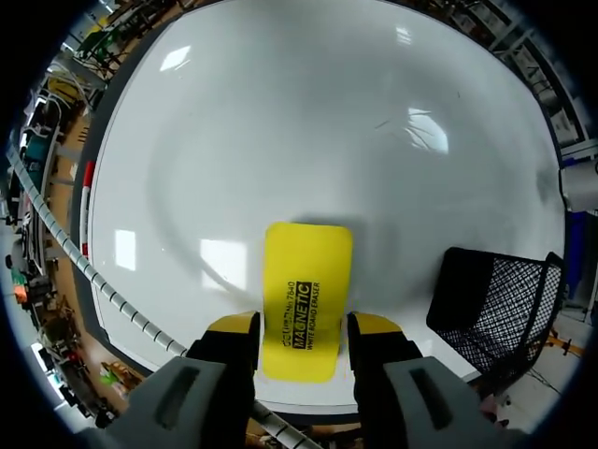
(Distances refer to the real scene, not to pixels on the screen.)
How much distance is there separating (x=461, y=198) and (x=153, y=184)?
275 millimetres

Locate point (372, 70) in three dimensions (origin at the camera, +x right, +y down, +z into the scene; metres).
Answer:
(0.065, -0.150, 0.133)

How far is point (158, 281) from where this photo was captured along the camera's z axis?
13.7 centimetres

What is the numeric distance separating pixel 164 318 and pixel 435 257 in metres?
0.244

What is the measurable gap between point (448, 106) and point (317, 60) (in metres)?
0.140

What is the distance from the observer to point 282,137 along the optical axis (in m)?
0.135

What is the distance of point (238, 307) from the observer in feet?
0.443

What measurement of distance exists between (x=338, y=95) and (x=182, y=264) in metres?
0.188

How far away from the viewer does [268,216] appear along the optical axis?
0.442ft

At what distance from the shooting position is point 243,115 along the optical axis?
136 millimetres

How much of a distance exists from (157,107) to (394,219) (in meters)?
0.259

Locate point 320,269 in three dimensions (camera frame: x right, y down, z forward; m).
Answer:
(0.008, 0.020, 0.097)

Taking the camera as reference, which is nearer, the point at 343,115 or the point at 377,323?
the point at 377,323

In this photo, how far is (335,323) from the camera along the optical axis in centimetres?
9.4

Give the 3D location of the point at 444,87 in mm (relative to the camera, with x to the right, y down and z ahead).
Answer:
(154, -155, 131)

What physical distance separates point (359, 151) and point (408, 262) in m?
0.091

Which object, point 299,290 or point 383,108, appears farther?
point 383,108

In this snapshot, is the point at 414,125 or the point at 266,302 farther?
the point at 414,125

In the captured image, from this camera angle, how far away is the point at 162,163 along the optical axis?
138mm

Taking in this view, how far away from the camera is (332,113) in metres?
0.134

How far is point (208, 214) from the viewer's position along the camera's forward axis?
0.136m
